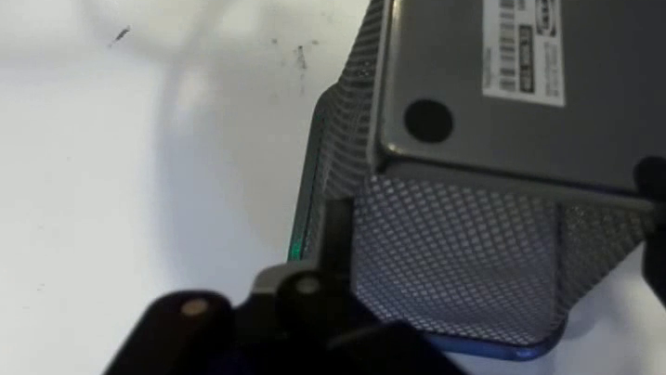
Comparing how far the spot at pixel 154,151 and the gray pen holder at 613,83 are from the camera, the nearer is the gray pen holder at 613,83.
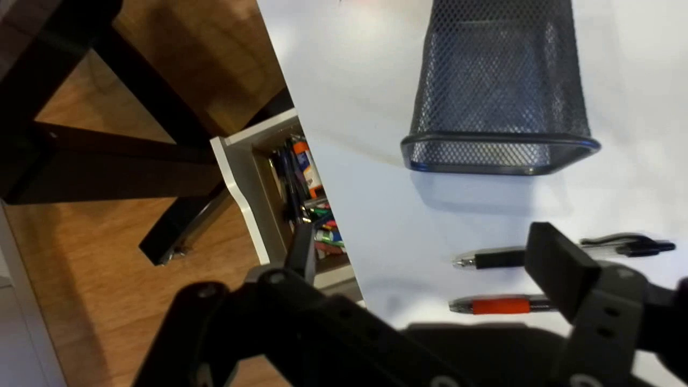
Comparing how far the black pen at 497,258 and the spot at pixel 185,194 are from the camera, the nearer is the black pen at 497,258.
